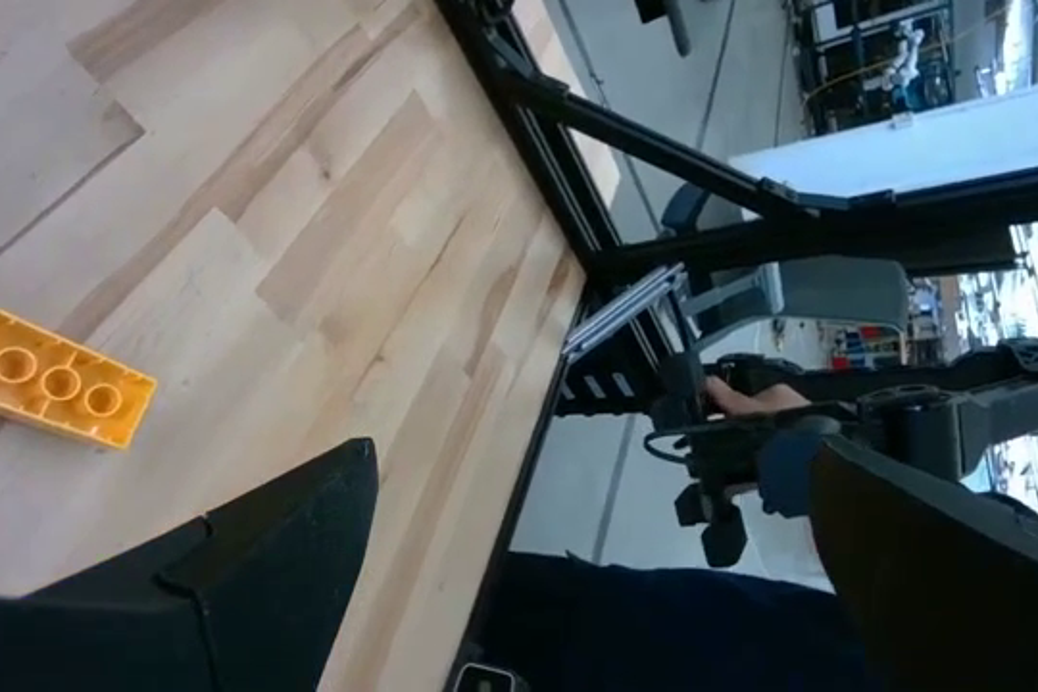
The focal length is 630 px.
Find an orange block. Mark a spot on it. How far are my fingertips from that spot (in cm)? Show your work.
Where the fingertips would meet: pixel (589, 460), depth ≈ 11.0 cm
Orange block: pixel (24, 373), depth ≈ 22.9 cm
Forward = object depth - fingertip depth = 22.9 - 11.0 = 11.9 cm
Right of the fingertips ≈ -19.9 cm
Down from the fingertips ≈ -1.1 cm
Distance = √(forward² + right² + down²) = √(11.9² + (-19.9)² + (-1.1)²) = 23.2 cm
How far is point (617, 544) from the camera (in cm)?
254.9
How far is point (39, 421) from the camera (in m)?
0.23
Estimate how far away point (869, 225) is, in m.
0.53
